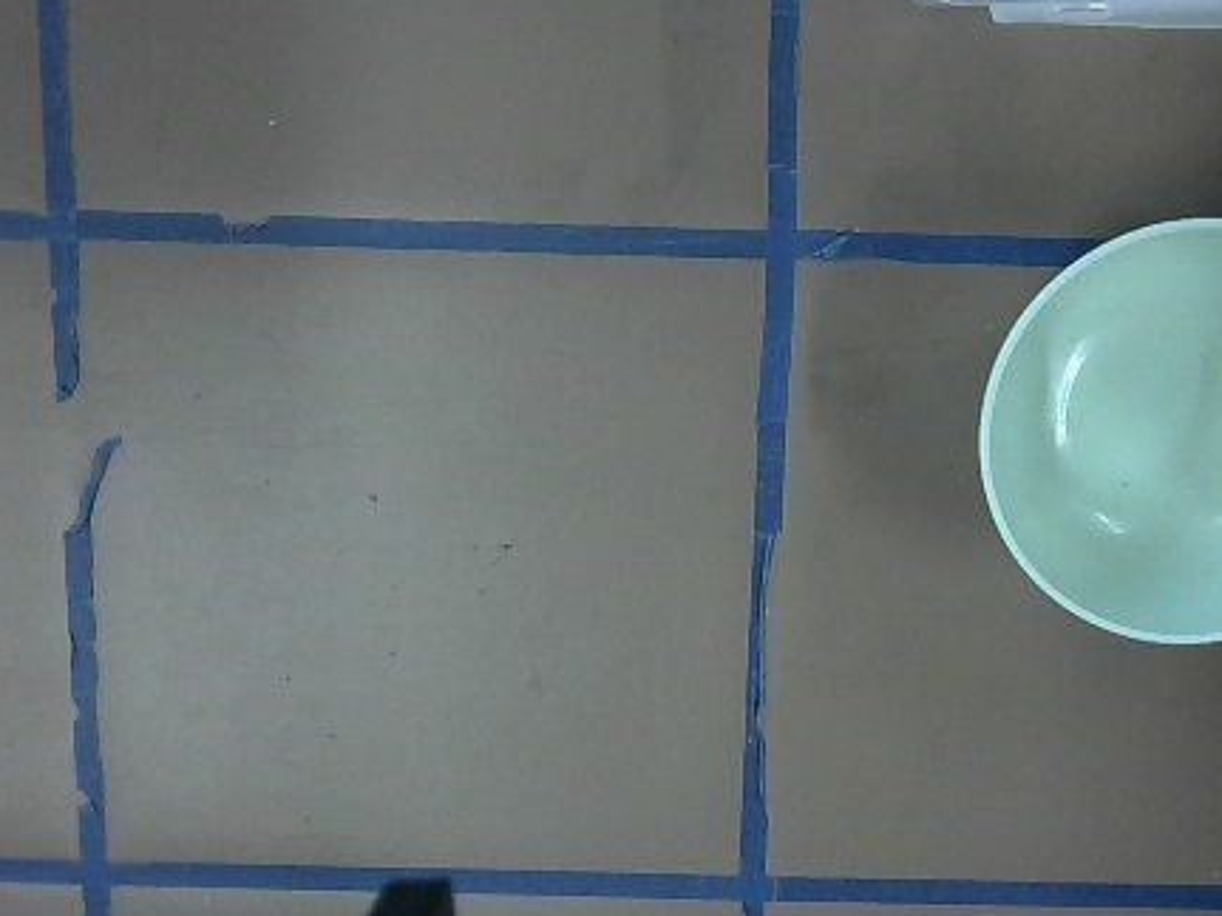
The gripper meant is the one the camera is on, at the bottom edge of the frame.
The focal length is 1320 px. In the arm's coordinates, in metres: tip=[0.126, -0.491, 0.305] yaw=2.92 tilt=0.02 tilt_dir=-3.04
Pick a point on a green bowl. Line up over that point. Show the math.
Green bowl: pixel (1195, 418)
Spot straight below the gripper: (775, 495)
Offset right in the image ≈ 0.148 m
Offset up in the image ≈ 0.024 m
Image right, in the arm's axes = (cos(yaw), sin(yaw)) = (cos(2.92), sin(2.92)) = (-0.976, 0.220)
Image up, in the arm's axes = (-sin(yaw), cos(yaw)) = (-0.220, -0.976)
Move = offset right × image right + offset up × image up = 0.148 × (-0.976, 0.220) + 0.024 × (-0.220, -0.976) = (-0.150, 0.009) m
New position = tip + move = (0.126, -0.491) + (-0.150, 0.009) = (-0.024, -0.482) m
Length of the move = √((-0.150)² + 0.009²) = 0.150 m
Lined up already (within 0.02 m)? 0.150 ≥ 0.02, so no
